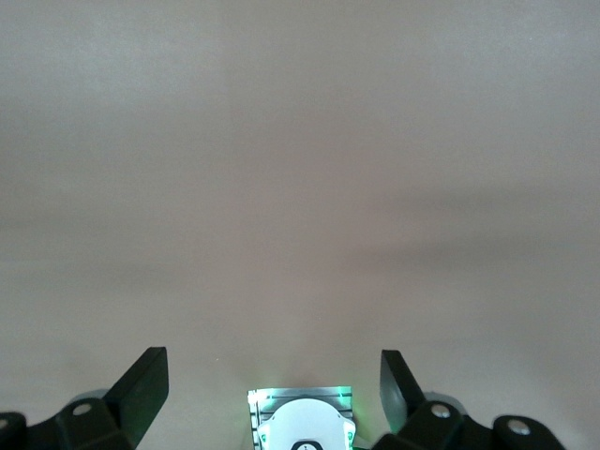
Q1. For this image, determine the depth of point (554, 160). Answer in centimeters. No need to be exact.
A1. 54 centimeters

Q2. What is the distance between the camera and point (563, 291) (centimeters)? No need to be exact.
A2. 61 centimeters

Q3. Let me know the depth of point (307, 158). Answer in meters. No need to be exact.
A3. 0.54 meters

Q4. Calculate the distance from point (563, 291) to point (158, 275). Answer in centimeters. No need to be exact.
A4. 68 centimeters

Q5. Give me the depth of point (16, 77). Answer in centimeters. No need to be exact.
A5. 50 centimeters

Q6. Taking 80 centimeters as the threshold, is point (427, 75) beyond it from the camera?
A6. No

